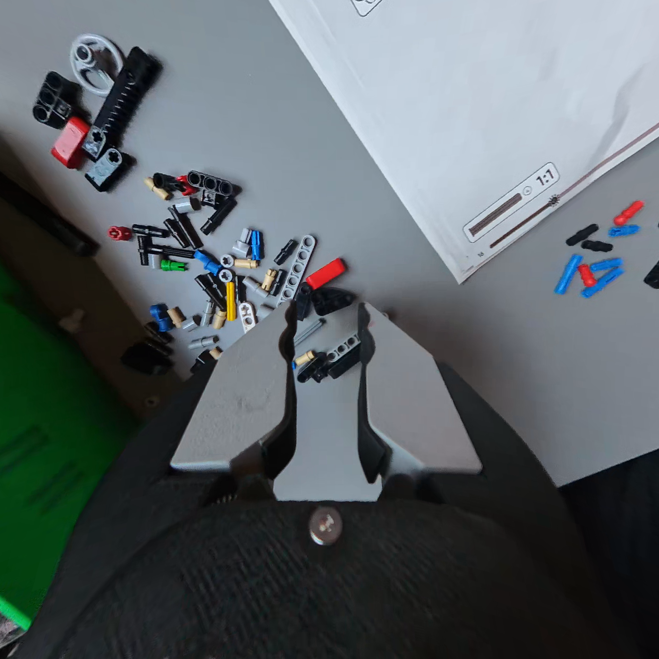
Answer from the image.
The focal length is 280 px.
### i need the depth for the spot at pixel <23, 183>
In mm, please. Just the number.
145

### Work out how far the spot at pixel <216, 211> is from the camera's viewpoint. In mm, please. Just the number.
150

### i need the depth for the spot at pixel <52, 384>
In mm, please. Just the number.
145

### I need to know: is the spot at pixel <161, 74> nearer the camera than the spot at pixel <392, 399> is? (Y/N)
N

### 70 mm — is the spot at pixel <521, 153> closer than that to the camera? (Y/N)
N

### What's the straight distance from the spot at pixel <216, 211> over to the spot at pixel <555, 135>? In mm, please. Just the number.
184

